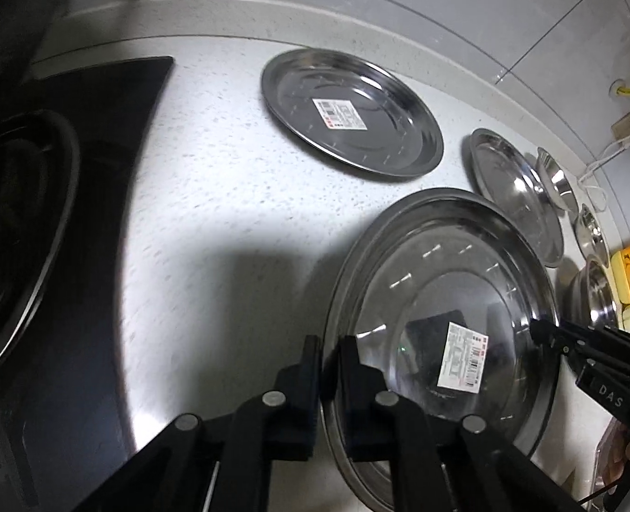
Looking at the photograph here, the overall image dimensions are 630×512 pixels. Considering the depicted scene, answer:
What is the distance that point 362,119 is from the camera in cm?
22.1

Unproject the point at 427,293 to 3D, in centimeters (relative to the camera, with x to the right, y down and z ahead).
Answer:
(6.4, 2.1, 15.1)

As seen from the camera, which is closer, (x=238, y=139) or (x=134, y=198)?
(x=134, y=198)

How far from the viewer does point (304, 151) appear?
0.610 feet

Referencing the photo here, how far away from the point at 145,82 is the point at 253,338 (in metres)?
0.21

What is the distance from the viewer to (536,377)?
154 millimetres

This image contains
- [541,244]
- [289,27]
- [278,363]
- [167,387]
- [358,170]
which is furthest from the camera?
[541,244]

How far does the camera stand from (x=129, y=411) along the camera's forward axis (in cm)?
9.7

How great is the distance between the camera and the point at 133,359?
4.21 inches

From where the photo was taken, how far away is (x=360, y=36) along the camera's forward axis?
24.1 cm

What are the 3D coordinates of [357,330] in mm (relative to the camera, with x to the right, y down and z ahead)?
(19, 34, 127)

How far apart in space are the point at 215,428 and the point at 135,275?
3.49 inches

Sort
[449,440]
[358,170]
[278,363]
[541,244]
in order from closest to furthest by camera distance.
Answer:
[449,440], [278,363], [358,170], [541,244]

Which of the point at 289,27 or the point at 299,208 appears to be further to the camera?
the point at 289,27

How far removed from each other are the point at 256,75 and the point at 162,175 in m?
0.13

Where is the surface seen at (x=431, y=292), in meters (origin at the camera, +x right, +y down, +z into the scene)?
(0.066, 0.020, 0.152)

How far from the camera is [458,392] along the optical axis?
0.14 m

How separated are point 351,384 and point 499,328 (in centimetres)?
14.1

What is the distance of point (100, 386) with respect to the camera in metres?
0.09

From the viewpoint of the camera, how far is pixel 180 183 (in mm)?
148

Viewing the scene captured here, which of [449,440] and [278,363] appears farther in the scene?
[278,363]

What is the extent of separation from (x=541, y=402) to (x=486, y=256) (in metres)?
0.12

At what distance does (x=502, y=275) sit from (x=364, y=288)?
0.12 metres
